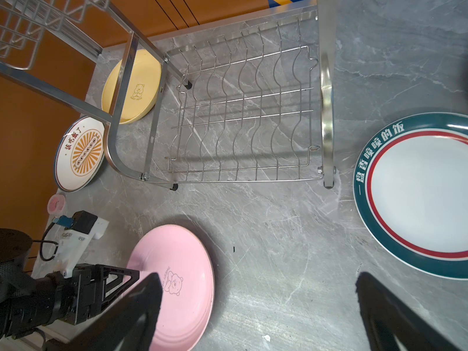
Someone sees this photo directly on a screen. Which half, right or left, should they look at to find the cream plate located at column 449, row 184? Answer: Right
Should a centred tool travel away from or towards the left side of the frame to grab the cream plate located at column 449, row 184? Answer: Away from
